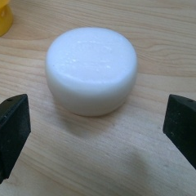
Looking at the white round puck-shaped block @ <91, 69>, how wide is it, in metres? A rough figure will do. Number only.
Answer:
0.06
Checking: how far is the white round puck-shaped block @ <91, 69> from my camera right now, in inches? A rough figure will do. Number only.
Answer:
4
